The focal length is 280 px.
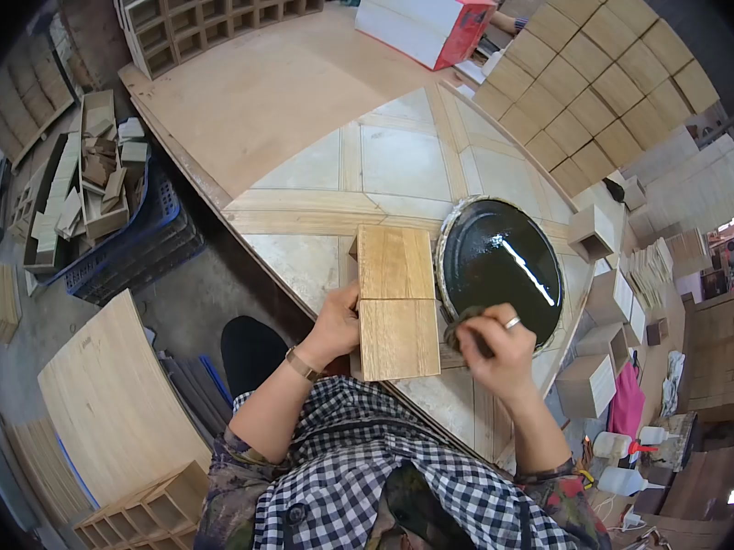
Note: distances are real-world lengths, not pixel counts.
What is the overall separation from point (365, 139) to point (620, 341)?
25.39 inches

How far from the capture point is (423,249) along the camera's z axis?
0.332m

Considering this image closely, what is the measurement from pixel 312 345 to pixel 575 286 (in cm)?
55.7

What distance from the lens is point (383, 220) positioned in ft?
1.422

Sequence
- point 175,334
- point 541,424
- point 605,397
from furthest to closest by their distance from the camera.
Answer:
point 175,334
point 605,397
point 541,424

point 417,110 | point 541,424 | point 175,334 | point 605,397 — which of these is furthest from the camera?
point 175,334

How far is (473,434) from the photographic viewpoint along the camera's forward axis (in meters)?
0.368

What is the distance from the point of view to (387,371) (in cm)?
28.4

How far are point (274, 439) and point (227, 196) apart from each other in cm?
36.3

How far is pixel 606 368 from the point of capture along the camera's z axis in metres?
0.359

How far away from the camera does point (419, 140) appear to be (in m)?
0.501

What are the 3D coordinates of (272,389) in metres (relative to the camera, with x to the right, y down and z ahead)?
(-0.113, 0.135, 0.301)

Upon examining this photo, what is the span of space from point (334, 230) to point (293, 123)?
0.785 feet

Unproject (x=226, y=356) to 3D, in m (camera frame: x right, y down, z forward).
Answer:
(-0.302, 0.172, 0.536)

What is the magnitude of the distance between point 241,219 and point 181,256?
2.710 ft

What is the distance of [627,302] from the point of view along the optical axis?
42.0 centimetres

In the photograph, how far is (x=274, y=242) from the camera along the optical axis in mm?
386

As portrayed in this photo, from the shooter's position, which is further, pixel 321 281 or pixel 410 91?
pixel 410 91

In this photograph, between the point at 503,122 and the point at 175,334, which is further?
the point at 175,334

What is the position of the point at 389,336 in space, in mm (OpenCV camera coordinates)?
(24, 65, 296)

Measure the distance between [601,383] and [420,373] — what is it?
1.241 feet

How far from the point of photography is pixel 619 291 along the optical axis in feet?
1.378

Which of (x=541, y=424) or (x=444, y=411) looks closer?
(x=541, y=424)
